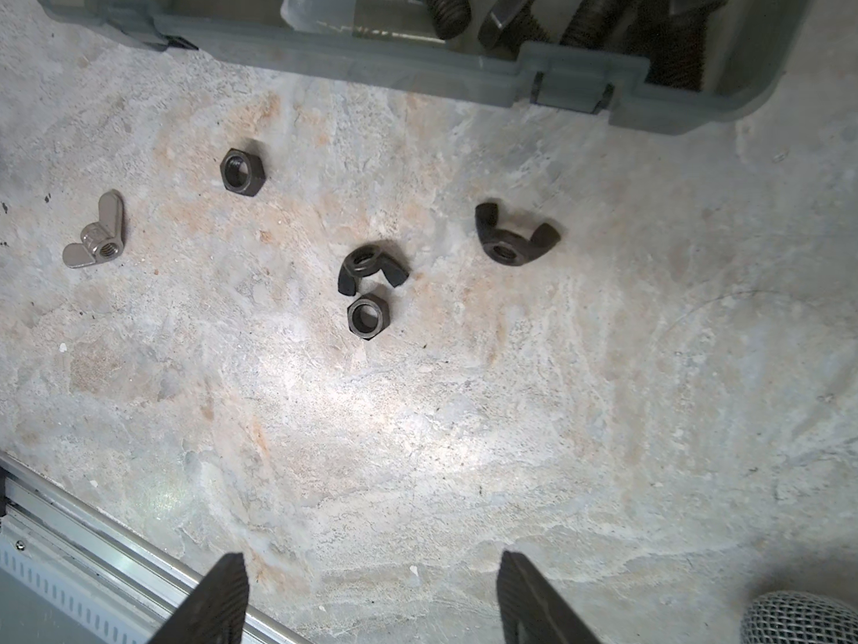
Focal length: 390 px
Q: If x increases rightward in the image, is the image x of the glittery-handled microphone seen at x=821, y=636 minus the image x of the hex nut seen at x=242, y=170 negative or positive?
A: positive
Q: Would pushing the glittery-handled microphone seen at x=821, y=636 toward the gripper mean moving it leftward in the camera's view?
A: yes
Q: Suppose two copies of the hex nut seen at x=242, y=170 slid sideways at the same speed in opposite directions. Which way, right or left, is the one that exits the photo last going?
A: right
